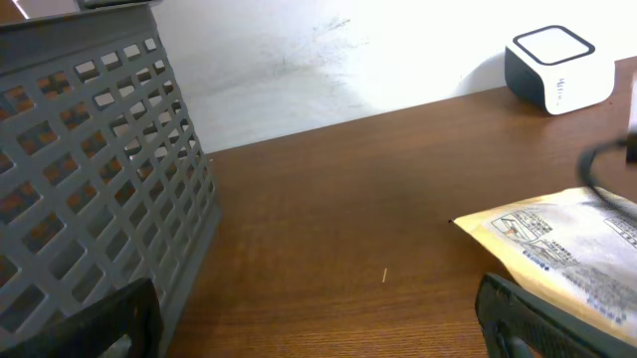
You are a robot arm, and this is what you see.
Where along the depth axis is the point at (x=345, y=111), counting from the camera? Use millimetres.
626 mm.

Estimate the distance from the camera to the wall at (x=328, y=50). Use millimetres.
567 mm.

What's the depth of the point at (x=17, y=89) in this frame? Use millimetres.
191 mm.

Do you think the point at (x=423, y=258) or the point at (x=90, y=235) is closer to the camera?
The point at (x=90, y=235).

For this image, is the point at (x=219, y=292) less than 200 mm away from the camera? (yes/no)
No.

